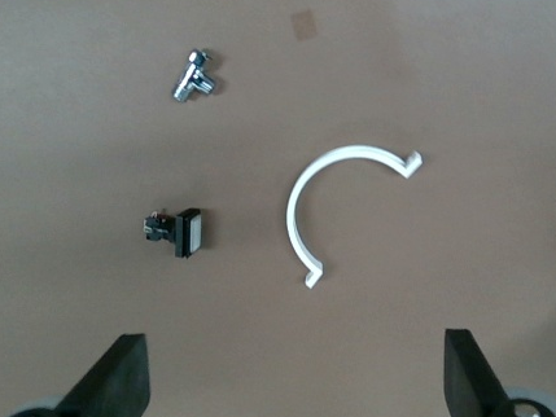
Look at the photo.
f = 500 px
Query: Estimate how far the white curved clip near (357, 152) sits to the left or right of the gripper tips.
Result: Right by 3.9 cm
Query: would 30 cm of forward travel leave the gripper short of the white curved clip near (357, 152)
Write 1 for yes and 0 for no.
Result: 1
